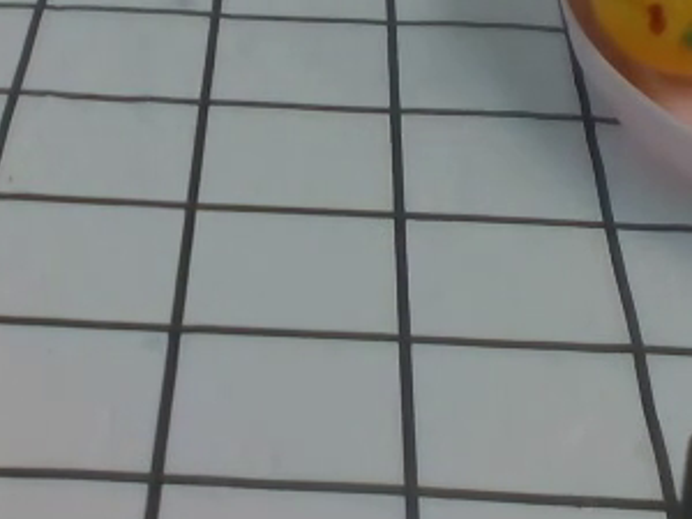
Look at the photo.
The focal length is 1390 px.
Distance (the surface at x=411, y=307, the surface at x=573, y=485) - 52mm
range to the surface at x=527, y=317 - 291mm
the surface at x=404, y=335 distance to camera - 286mm
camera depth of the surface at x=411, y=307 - 292mm
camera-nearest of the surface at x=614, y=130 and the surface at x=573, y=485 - the surface at x=573, y=485
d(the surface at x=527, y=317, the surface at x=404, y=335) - 26mm
